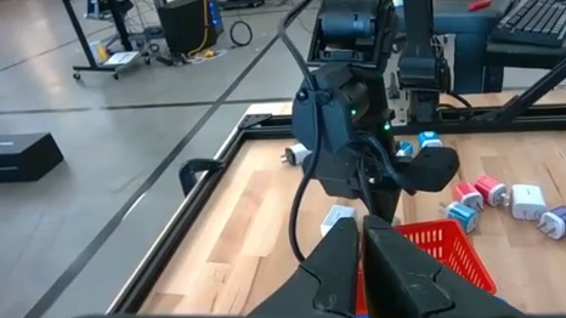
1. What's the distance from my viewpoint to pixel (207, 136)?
Around 291.9 cm.
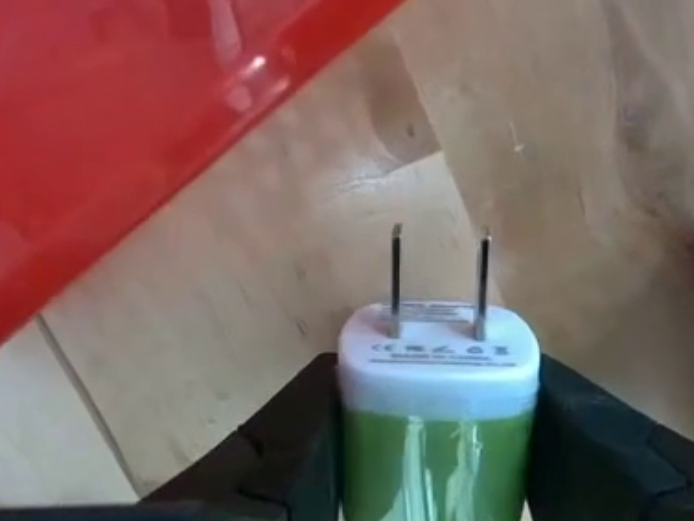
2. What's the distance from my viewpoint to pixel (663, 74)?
Around 9.1 cm.
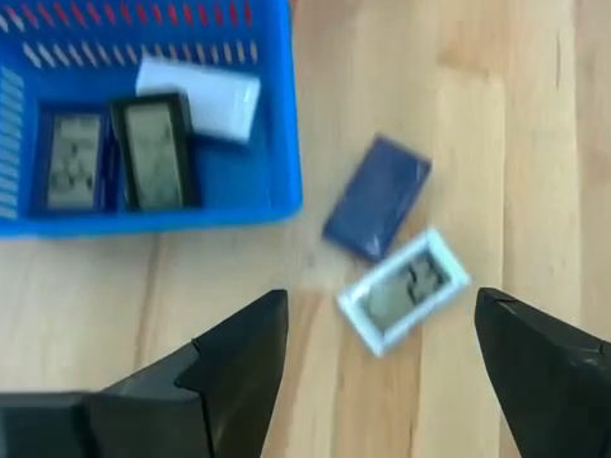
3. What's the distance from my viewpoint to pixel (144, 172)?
Around 20.8 cm.
